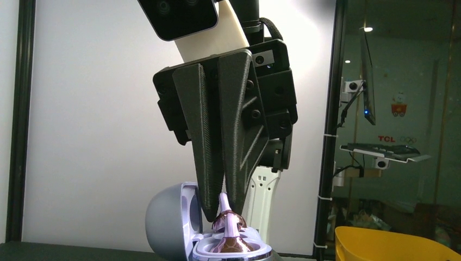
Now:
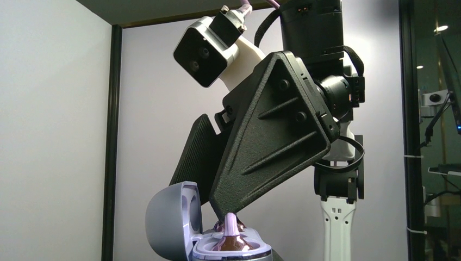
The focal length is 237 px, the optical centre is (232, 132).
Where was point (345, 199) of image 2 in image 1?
[270, 168]
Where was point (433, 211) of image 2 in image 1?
[338, 181]
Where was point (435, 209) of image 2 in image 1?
[341, 180]
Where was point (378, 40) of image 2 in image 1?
[315, 26]
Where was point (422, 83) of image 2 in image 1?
[345, 72]
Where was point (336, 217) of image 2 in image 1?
[261, 184]
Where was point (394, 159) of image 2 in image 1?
[316, 136]
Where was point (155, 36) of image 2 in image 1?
out of view
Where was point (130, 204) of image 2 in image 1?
[47, 171]
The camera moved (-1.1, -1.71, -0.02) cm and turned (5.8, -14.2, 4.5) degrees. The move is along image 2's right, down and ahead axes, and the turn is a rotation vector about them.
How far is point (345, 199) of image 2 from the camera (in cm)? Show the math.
Same point in image 1: (270, 168)
Lens distortion: small
With the camera's turn undone = (270, 168) rotated by (-5.8, 14.2, -4.5) degrees = (340, 191)
Parallax in y = 191 - 199 = -8 px, too small to triangulate
Estimated depth ≈ 44.4 cm
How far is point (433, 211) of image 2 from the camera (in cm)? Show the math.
Same point in image 1: (338, 181)
Lens distortion: small
With the camera's turn undone = (338, 181) rotated by (-5.8, 14.2, -4.5) degrees = (429, 204)
Parallax in y = 204 - 211 = -7 px, too small to triangulate
Estimated depth ≈ 63.7 cm
